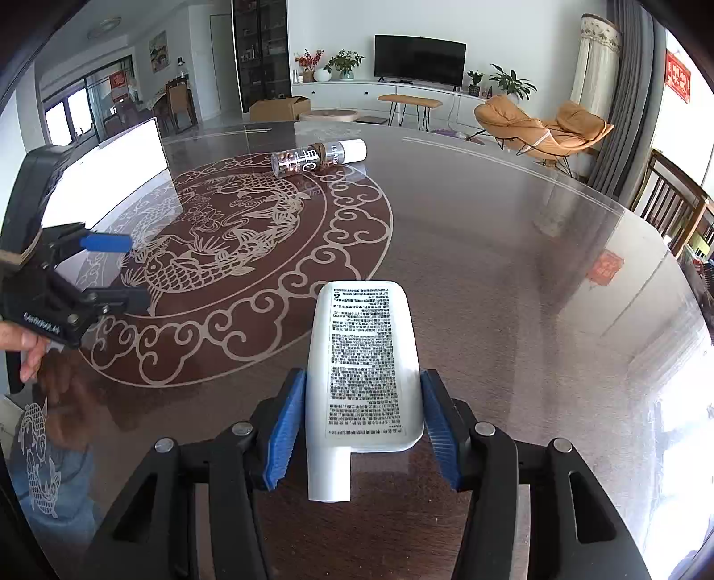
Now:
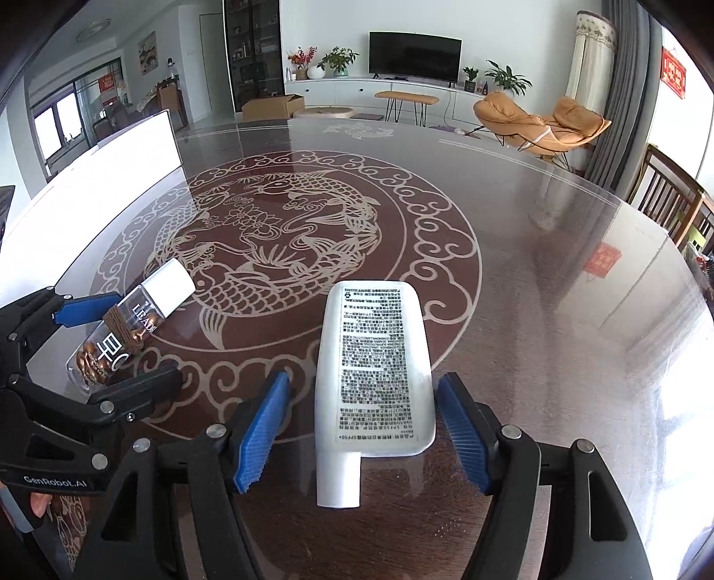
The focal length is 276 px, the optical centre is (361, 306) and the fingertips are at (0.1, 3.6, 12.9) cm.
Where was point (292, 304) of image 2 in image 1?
[208, 282]
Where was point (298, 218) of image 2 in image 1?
[237, 214]
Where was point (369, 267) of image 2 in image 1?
[278, 253]
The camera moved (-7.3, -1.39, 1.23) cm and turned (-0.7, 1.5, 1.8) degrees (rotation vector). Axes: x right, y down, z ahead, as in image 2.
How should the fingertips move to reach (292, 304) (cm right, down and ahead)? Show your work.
Same point in image 1: (208, 282)
Lens distortion: too large to triangulate
Depth ≈ 15.7 cm
Right of the camera = (x - centre x) * depth / focal length = (292 - 361) * 15.7 / 276 = -3.9 cm
Down from the camera = (y - centre y) * depth / focal length = (304 - 306) * 15.7 / 276 = -0.1 cm
From the fingertips = (right, down, depth) - fingertips = (-3.9, -0.1, 15.7) - (0.1, 3.6, 12.9) = (-4.0, -3.7, 2.8) cm
Between the fingers? no
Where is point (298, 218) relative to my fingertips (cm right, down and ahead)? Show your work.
Same point in image 1: (237, 214)
Lens distortion: too large to triangulate
Depth ≈ 21.1 cm
Right of the camera ≈ -5.1 cm
Down from the camera ≈ -7.1 cm
From the fingertips = (right, down, depth) - fingertips = (-5.1, -7.1, 21.1) - (0.1, 3.6, 12.9) = (-5.2, -10.7, 8.2) cm
Between the fingers? no
